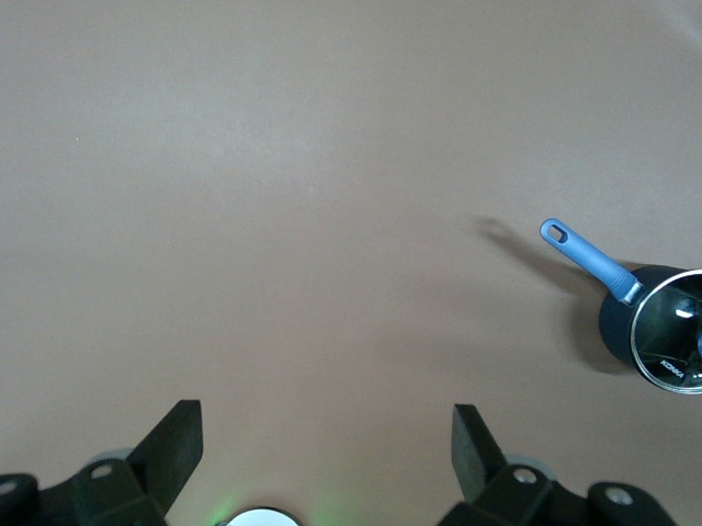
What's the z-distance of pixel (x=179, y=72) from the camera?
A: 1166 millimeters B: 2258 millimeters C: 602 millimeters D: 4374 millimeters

C

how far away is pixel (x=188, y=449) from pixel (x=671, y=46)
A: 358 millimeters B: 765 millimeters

B

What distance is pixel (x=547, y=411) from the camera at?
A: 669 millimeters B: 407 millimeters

A

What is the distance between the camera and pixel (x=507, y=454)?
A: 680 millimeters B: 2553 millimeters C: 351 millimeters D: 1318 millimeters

A

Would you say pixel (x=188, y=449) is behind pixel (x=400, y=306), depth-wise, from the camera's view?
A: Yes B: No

B

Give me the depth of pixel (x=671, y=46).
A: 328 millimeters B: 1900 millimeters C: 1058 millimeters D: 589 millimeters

D

